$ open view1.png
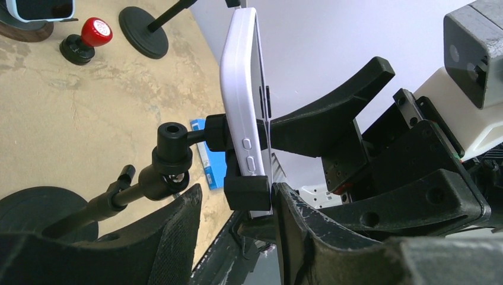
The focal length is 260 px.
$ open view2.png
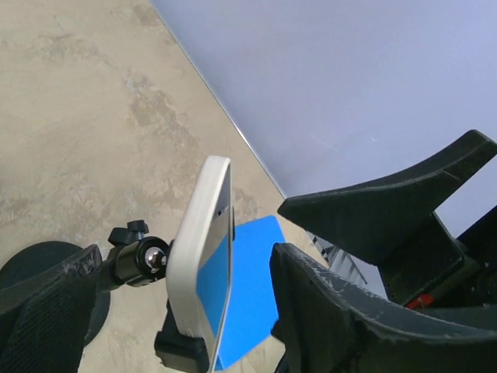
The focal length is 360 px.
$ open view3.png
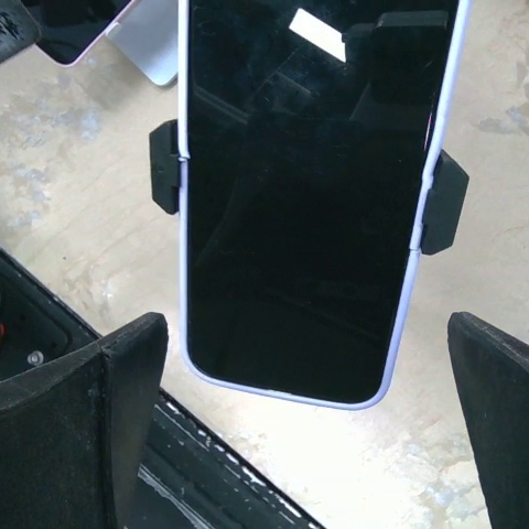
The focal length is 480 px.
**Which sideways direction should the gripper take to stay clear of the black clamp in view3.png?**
left

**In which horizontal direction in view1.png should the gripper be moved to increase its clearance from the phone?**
right

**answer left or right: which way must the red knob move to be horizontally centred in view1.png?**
right

